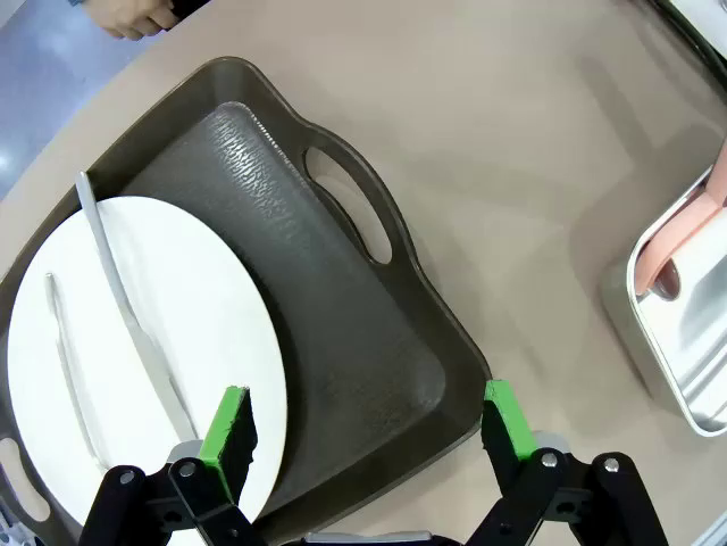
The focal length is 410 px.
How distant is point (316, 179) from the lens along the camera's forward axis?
0.254 metres

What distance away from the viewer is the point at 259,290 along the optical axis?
0.249 m

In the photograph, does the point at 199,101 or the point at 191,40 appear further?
the point at 191,40

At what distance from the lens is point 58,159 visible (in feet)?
0.942

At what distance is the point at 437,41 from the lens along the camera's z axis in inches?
10.11

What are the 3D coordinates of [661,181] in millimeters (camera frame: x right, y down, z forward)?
(207, -68, 227)

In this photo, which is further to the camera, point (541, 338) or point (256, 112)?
point (256, 112)

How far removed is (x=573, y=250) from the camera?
0.757 ft

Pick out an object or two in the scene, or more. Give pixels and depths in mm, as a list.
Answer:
- knife (125, 307): 236 mm
- fork (68, 365): 252 mm
- white plate (210, 307): 233 mm

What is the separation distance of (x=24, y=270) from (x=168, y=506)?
11.60 inches

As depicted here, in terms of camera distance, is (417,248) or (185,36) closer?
(417,248)

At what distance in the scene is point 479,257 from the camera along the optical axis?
0.778ft

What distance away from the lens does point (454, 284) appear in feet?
0.778

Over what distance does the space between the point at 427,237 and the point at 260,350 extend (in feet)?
0.383

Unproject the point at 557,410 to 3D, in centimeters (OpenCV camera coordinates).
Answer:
(11.7, 7.9, 22.1)

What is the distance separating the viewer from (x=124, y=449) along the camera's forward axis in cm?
23.9

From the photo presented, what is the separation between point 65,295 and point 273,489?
0.209 m
